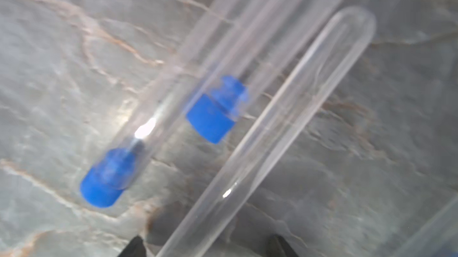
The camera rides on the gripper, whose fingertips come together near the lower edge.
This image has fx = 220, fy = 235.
- finger alignment to the loose stopper at 214,112: 0 inches right / 2 inches up.
- left or right from the gripper to the stoppered tube at 129,154: Left.
